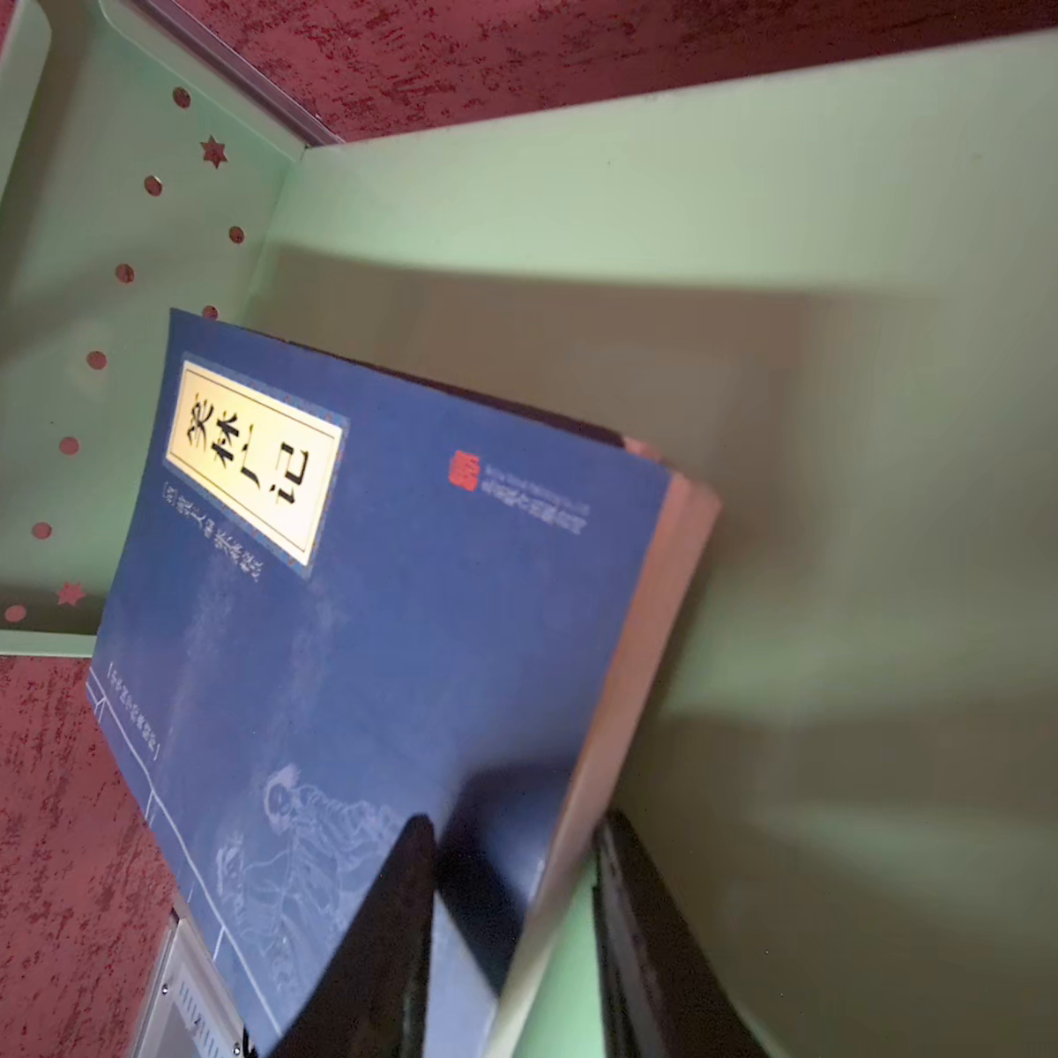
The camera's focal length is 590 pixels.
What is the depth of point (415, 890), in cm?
7.8
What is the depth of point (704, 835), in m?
0.10
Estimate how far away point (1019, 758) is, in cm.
7.5
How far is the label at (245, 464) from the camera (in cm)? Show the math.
True size ≈ 3.2 cm
Endpoints: (230, 508), (272, 390)
Size in the image = √((272 - 230)² + (508 - 390)²) = 125 px
Depth = focal length × true size / size in the image = 590 × 3.2 / 125 = 15.1 cm
